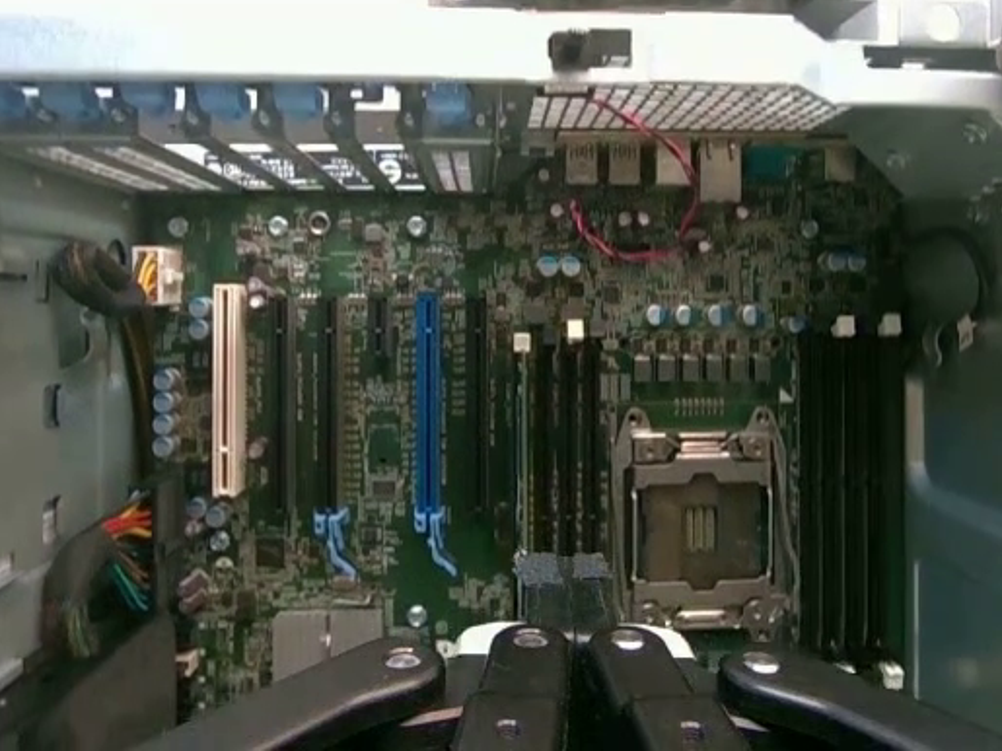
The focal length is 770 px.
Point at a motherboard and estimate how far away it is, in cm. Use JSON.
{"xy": [423, 395], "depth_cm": 32.4}
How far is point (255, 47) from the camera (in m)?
0.179
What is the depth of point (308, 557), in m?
0.327
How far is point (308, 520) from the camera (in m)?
0.327
